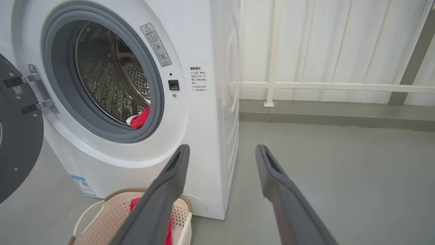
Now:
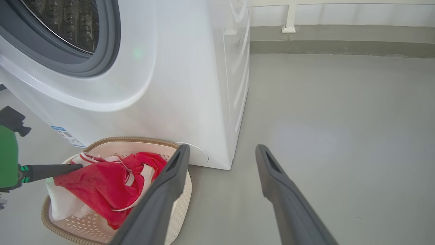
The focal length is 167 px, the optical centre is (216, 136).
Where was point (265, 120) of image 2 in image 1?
[253, 177]
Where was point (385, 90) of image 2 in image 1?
[346, 153]
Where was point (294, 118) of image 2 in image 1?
hidden
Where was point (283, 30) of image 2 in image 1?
[264, 105]
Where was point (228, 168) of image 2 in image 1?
[222, 218]
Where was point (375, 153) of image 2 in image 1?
[340, 206]
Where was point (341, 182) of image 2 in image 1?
hidden
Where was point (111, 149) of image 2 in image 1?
[126, 199]
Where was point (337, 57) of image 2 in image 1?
[308, 126]
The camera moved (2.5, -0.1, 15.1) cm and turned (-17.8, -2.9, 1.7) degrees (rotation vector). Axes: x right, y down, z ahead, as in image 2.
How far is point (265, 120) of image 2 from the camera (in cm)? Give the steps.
Match in image 1: (253, 177)
Lens distortion: small
Without the rotation = (253, 177) rotated by (17.8, 2.9, -1.7) degrees = (261, 123)
Disparity in x = 261 - 265 = -4 px, too small to triangulate
Estimated depth ≈ 62.8 cm
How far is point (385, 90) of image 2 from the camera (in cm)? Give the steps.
Match in image 1: (346, 153)
Lens distortion: too large to triangulate
Estimated depth ≈ 65.6 cm
